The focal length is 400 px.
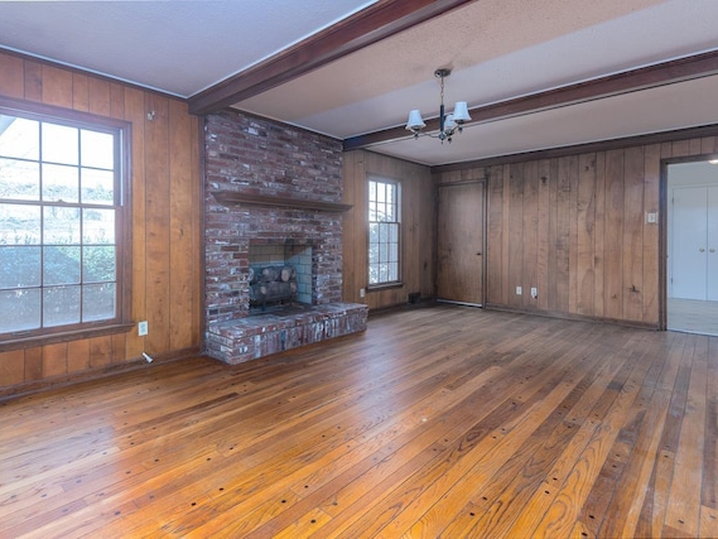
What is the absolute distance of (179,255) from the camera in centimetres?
373

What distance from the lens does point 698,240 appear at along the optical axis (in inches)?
292

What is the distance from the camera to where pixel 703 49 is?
290 cm

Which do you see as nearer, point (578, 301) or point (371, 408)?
point (371, 408)

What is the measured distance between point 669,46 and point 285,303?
4.25 m

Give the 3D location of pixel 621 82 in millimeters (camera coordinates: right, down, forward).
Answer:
(2108, -1503, 3259)

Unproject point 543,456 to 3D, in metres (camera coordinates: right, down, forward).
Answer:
(0.96, 0.98, 2.11)

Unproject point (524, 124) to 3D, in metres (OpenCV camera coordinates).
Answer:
(1.90, -1.68, 4.65)

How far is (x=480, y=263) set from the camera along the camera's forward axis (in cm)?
679

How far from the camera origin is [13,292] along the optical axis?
9.36 ft

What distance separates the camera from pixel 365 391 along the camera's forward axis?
297 centimetres

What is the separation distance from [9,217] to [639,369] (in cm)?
518

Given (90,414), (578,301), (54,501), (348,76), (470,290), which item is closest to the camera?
(54,501)

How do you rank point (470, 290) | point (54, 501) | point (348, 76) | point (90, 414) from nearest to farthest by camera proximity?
point (54, 501)
point (90, 414)
point (348, 76)
point (470, 290)

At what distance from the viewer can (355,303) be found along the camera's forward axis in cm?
543

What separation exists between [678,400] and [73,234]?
4.66 metres

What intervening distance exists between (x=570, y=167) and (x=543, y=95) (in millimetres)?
2564

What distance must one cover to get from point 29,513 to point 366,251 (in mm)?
4691

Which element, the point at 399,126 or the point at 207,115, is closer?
the point at 207,115

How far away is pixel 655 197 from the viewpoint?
204 inches

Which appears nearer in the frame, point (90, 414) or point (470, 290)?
point (90, 414)

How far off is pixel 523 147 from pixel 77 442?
5.96 meters

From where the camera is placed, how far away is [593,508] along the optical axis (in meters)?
1.70
